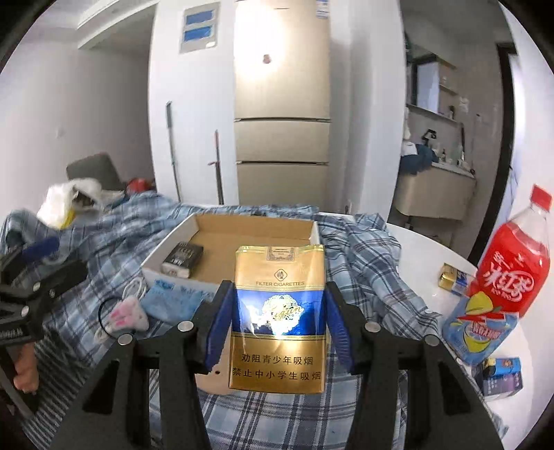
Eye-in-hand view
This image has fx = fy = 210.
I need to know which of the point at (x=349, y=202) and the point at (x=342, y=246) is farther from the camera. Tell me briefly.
The point at (x=349, y=202).
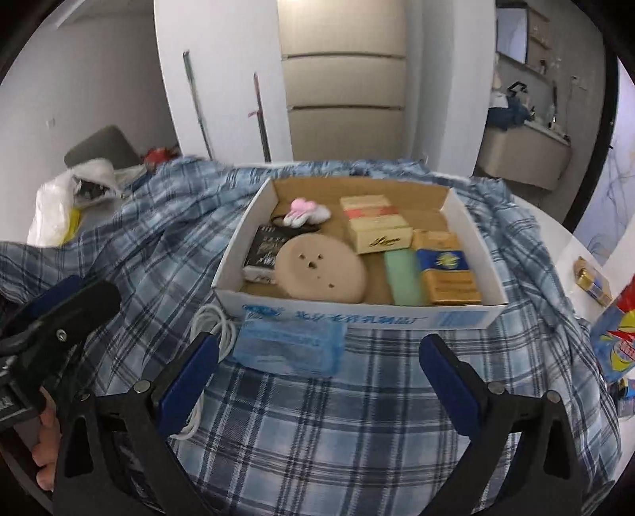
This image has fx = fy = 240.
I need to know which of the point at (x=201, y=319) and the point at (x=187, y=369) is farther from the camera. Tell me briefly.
The point at (x=201, y=319).
